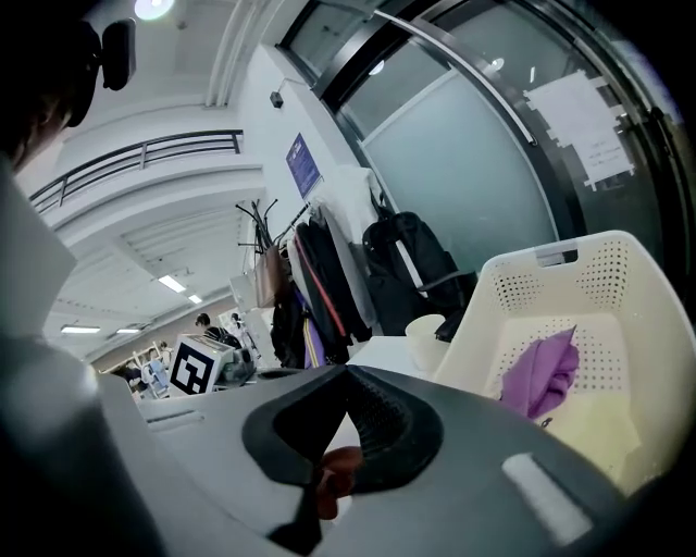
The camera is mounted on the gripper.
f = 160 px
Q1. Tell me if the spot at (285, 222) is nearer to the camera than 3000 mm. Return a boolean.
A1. true

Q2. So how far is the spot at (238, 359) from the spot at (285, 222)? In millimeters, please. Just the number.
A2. 1591

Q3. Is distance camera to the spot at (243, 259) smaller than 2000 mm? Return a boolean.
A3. false

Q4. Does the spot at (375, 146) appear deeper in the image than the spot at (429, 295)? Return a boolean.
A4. true

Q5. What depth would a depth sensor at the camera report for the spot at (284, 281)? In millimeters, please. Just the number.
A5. 835

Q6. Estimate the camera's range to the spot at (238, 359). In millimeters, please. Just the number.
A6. 183

